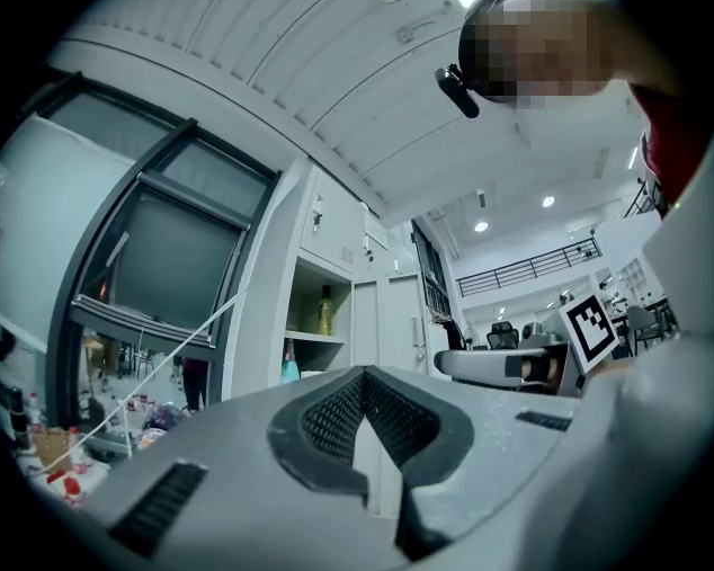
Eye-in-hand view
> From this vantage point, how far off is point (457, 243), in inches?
223.7
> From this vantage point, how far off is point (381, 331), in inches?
21.5
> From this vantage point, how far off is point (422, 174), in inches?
66.4
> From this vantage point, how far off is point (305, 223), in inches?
21.3
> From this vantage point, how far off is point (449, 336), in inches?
104.2
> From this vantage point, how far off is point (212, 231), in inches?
35.9
